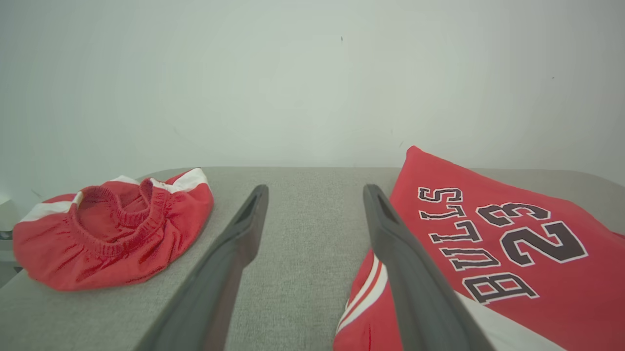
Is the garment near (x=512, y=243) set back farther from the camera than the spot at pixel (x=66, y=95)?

no

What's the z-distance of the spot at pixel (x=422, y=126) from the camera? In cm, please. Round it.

Depth: 62 centimetres.

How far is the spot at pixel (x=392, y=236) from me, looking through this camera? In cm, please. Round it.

It's 8 centimetres away.

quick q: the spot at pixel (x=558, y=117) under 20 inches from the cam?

no

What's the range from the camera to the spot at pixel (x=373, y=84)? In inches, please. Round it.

22 inches, roughly.

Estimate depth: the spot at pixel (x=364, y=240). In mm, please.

It's about 275 millimetres away.

